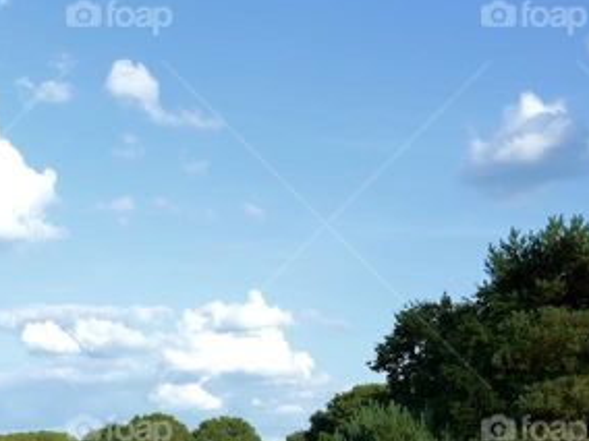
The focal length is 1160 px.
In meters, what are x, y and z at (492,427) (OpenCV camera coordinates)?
(7.37, 7.95, 45.63)

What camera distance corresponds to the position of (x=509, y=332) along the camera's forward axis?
44.8 meters

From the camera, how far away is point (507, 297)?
48654mm

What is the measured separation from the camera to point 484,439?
1802 inches

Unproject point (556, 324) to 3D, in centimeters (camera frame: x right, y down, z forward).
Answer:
(909, 380, 4344)

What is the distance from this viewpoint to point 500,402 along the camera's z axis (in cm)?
5029

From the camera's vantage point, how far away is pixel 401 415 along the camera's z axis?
5012 cm

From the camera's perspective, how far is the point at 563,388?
4282 cm

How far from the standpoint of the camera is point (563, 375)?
4382 centimetres

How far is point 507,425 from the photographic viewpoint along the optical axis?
4463 centimetres

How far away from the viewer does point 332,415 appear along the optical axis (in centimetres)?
8053
